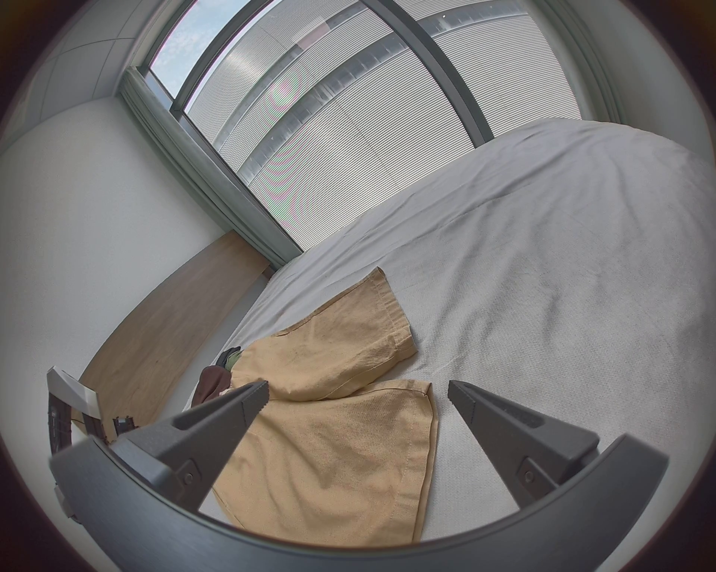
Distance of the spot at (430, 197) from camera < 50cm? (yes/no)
no

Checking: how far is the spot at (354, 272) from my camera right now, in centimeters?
50.9cm

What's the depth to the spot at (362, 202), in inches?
45.3in

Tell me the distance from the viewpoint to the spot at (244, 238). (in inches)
50.3in

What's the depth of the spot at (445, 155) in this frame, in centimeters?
91.7cm

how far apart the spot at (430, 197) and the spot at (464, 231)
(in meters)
0.325m

